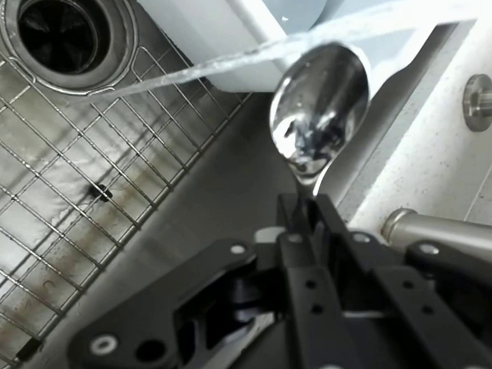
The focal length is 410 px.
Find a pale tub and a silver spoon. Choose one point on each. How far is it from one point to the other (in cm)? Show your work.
Pale tub: at (198, 20), depth ≈ 33.0 cm
Silver spoon: at (323, 106), depth ≈ 16.3 cm
Difference in the image plane ≈ 11.7 cm
Depth difference = 33.0 - 16.3 = 16.7 cm
Total distance = sqrt(difference in the image plane^2 + depth difference^2) = sqrt(11.7^2 + 16.7^2) = 20.4 cm
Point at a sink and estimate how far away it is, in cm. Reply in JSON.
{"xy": [214, 197], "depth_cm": 41.5}
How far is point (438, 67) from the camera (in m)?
0.34
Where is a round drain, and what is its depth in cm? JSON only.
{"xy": [61, 31], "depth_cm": 40.2}
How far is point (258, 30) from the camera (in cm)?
27.3
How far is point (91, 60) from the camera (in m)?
0.41
